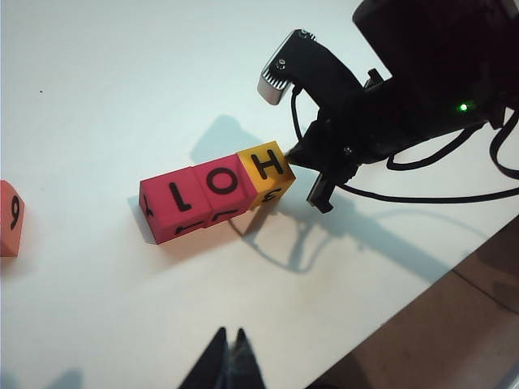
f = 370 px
1. If you sort the pink block at column 228, row 186 and the orange block at column 11, row 215 by x ascending, which is at index 0, the orange block at column 11, row 215 or the pink block at column 228, row 186?
the orange block
2. If a person described the yellow block at column 263, row 161 as being to the left of the orange block at column 11, row 215 here, did they make an error?
yes
